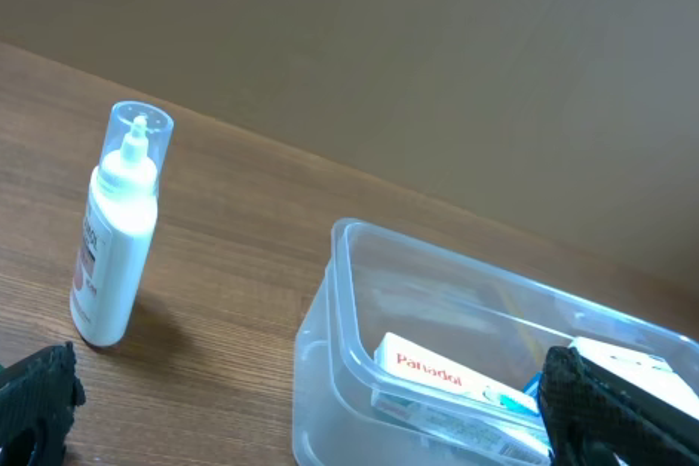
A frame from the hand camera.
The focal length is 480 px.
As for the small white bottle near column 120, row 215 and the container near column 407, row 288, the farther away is the container.
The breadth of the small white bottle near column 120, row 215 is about 1.4 in.
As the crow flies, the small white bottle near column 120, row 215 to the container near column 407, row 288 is 8.0 in.
